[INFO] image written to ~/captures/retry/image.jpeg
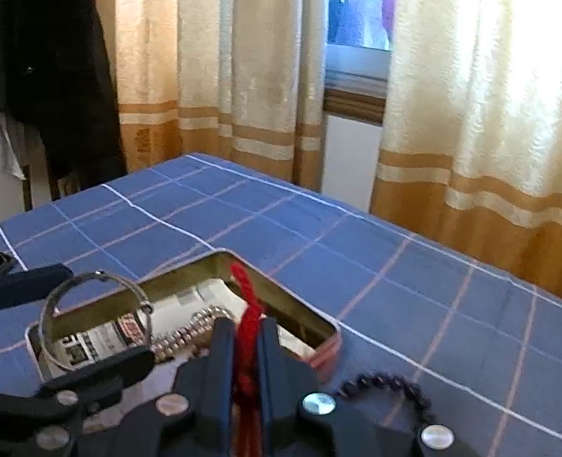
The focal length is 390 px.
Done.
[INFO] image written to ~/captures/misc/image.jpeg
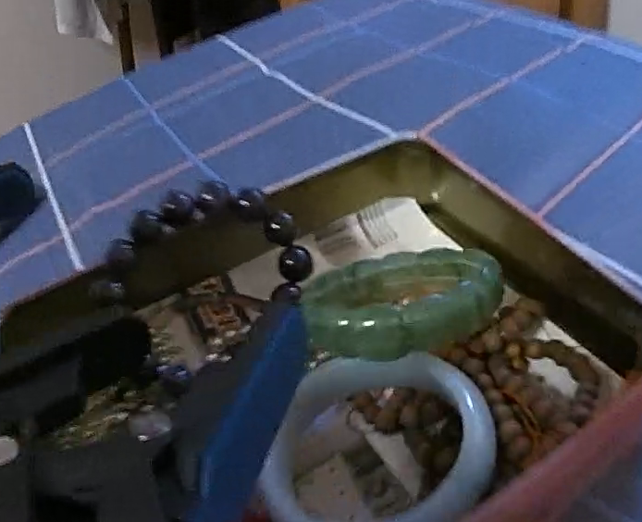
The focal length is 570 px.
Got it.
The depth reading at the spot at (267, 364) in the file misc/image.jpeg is 10.1 centimeters.
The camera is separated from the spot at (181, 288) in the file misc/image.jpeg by 24.1 centimeters.
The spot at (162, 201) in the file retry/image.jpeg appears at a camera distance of 52.9 centimeters.
